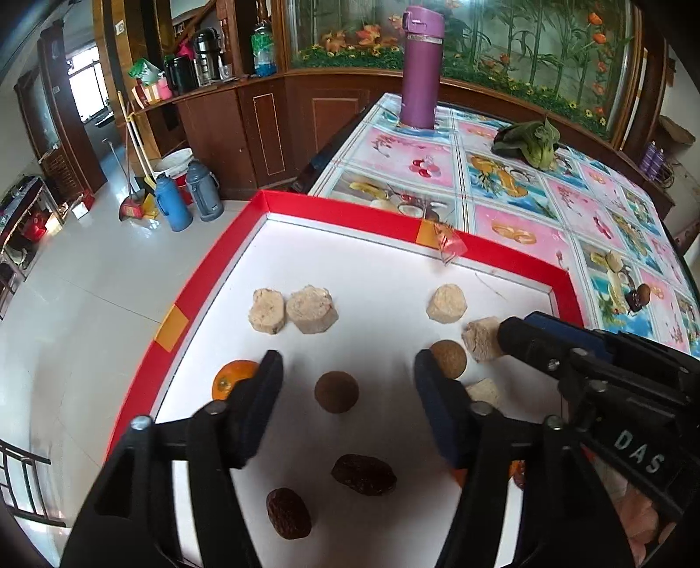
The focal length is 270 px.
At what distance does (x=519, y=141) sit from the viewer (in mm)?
303

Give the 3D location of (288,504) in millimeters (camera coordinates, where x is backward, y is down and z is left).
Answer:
(-88, 96, 26)

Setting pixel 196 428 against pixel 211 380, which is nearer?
pixel 196 428

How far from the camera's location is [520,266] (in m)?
0.177

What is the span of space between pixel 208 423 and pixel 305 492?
74mm

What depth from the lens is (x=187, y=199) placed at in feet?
4.427

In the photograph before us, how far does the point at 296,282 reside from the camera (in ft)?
0.582

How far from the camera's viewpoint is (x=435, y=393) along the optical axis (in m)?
0.085

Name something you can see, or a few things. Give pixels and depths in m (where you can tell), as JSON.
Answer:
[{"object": "red-rimmed white tray", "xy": [393, 218], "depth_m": 0.185}, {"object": "purple flask", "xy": [421, 65], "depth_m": 0.298}, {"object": "orange", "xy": [231, 385]}, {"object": "brown round fruit", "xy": [336, 391], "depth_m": 0.120}, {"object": "beige chunk", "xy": [481, 338], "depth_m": 0.140}]

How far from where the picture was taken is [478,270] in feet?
0.633

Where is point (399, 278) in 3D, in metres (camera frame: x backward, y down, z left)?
(-0.183, -0.007, -0.036)

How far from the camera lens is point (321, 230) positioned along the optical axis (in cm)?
20.6

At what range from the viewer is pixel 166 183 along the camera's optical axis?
1.127 m

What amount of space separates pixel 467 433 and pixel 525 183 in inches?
14.33

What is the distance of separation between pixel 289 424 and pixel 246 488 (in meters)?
0.044

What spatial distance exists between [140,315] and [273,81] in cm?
129.1

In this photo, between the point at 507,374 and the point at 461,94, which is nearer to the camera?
the point at 507,374
